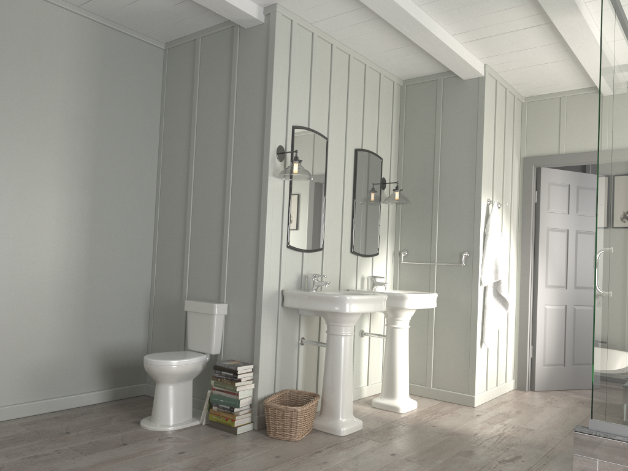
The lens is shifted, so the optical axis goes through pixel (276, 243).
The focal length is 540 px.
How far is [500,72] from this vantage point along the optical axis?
4603 mm

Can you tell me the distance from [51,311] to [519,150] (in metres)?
4.34

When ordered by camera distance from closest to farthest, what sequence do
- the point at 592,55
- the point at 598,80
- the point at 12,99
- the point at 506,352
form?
1. the point at 12,99
2. the point at 592,55
3. the point at 598,80
4. the point at 506,352

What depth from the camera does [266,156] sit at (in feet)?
11.6

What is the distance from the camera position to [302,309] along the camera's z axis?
3767mm

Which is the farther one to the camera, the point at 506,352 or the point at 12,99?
the point at 506,352

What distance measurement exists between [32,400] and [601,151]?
11.5 feet

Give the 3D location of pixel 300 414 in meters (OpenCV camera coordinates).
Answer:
(0.14, 1.03, 3.27)

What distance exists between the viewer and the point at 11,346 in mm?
3445

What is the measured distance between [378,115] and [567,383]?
313cm

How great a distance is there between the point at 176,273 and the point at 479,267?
7.88 feet

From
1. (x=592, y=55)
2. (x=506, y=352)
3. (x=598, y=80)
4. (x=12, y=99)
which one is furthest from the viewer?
(x=506, y=352)

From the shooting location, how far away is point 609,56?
88.2 inches

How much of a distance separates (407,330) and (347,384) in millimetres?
892

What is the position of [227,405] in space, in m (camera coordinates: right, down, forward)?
(-0.31, 1.02, 3.41)

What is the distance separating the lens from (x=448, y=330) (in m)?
4.51

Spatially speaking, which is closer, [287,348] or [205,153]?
[287,348]

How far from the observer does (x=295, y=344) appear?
3776mm

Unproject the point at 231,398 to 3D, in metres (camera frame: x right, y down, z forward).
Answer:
(-0.28, 0.97, 3.40)

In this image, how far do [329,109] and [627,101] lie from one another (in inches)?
85.3

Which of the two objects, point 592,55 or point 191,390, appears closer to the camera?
point 191,390

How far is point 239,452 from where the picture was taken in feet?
9.97

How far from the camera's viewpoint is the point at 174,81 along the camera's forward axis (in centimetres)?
423
